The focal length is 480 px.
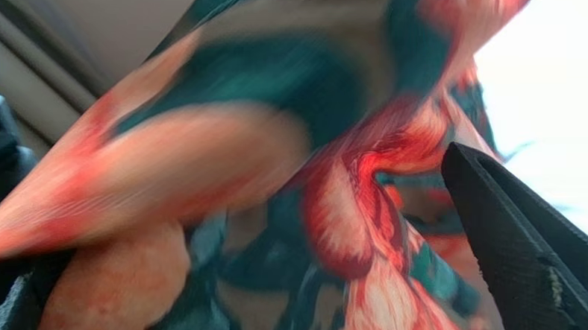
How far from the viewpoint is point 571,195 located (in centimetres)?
37.6

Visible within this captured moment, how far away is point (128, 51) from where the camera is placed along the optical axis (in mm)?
1514

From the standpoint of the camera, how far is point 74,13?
1378mm

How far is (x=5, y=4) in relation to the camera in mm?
1205
